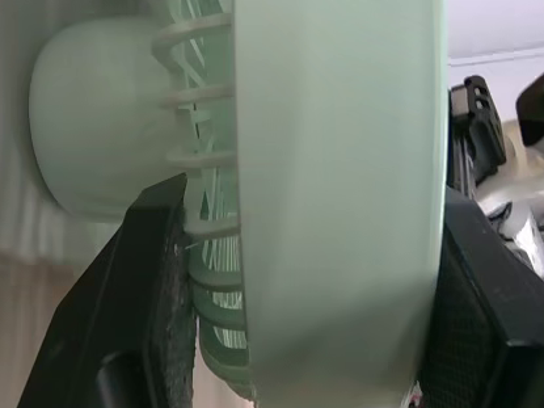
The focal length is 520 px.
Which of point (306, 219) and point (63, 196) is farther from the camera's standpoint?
point (63, 196)

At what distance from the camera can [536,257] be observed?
25.7 centimetres

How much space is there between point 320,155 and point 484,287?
0.95 inches

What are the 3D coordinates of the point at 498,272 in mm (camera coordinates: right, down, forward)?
(27, 8, 62)

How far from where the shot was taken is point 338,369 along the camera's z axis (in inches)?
2.73

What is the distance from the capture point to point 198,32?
67 millimetres

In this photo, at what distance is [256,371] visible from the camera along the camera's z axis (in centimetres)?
6.9

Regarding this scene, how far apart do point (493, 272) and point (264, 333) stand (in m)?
0.028

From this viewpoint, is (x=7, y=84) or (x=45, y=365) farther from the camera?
(x=7, y=84)

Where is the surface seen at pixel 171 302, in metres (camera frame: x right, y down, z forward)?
(-0.013, 0.012, 0.066)

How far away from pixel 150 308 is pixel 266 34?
0.110 ft

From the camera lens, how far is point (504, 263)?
0.063 meters

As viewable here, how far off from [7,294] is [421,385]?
0.080 meters

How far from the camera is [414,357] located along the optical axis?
0.069m

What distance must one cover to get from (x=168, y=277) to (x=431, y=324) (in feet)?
0.111

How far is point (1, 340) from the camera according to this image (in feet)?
0.337

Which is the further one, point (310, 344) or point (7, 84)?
point (7, 84)

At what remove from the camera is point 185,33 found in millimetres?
67

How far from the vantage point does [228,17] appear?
0.210 ft

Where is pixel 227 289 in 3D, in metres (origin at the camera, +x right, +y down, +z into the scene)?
(-0.006, 0.011, 0.070)
